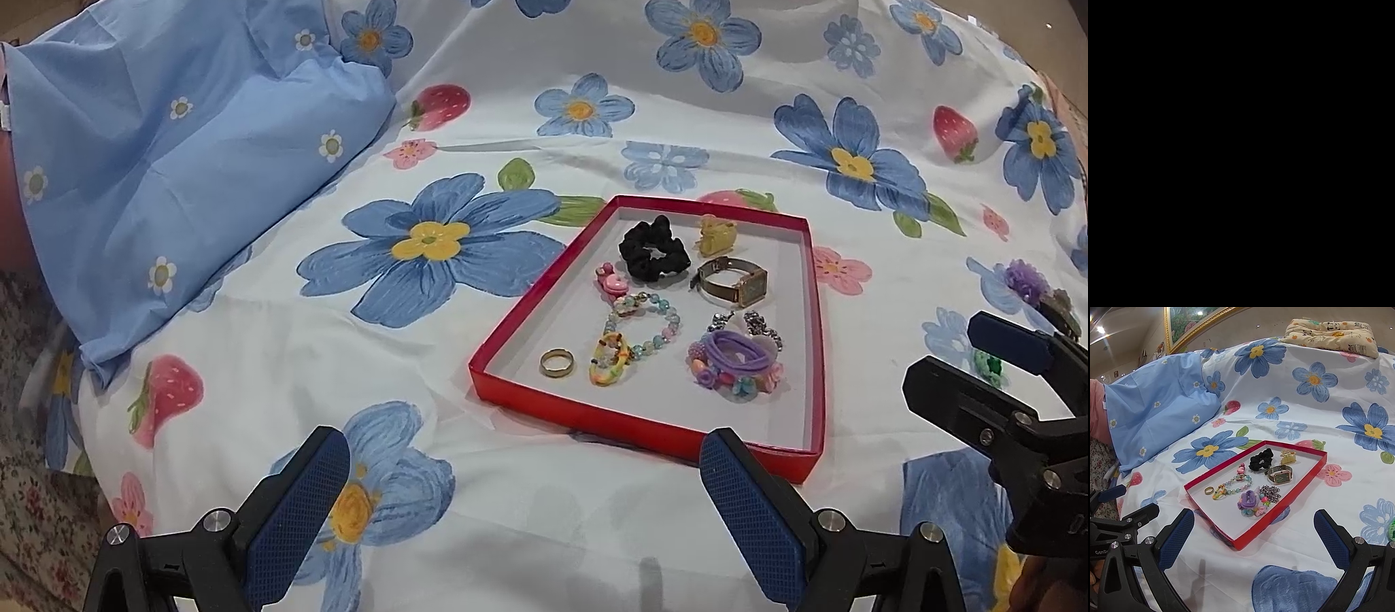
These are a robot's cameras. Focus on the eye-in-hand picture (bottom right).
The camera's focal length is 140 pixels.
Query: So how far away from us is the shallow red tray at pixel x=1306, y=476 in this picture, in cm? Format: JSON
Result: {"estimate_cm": 24.9}
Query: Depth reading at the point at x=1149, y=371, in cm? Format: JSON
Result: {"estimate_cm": 63.7}
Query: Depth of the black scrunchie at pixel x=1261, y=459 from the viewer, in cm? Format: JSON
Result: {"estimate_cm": 38.7}
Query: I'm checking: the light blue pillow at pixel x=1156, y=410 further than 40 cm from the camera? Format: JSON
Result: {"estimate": true}
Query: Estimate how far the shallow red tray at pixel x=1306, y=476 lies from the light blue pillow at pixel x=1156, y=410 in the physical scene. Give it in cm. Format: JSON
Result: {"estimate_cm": 83.5}
